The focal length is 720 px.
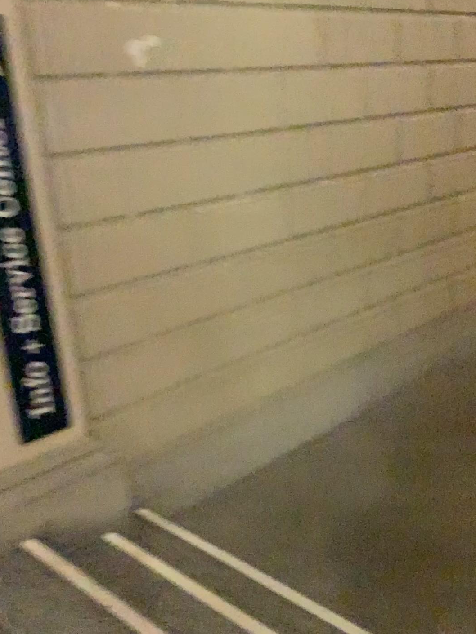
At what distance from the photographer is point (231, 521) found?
3.44 m

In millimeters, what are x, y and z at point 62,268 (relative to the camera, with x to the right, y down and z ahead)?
(-699, -193, 2931)

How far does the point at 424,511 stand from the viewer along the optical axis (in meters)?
3.37

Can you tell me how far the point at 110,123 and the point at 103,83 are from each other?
0.16 metres

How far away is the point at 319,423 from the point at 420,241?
142cm

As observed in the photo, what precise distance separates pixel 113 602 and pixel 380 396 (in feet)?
8.88

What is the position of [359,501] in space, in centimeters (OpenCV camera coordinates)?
(60, 91, 352)

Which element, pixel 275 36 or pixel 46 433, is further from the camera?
pixel 275 36

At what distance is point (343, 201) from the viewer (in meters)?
4.10

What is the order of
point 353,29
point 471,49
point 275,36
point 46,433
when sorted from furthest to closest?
point 471,49 > point 353,29 > point 275,36 > point 46,433

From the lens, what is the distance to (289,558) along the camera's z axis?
122 inches

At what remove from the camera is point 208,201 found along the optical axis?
11.2 ft

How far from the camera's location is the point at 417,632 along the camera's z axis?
8.54ft

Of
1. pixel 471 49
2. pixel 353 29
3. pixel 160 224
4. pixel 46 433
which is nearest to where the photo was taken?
pixel 46 433

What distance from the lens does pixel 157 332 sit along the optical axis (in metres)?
3.33

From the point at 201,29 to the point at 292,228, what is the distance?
111 cm

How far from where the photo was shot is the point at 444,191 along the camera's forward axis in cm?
484

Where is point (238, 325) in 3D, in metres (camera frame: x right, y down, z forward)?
(0.00, 0.05, 3.70)

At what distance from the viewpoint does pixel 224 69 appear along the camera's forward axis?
3.36m

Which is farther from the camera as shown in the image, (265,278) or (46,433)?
(265,278)

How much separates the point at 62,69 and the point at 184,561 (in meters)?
1.97

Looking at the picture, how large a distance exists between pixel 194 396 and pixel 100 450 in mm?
698

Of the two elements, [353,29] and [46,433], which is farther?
[353,29]
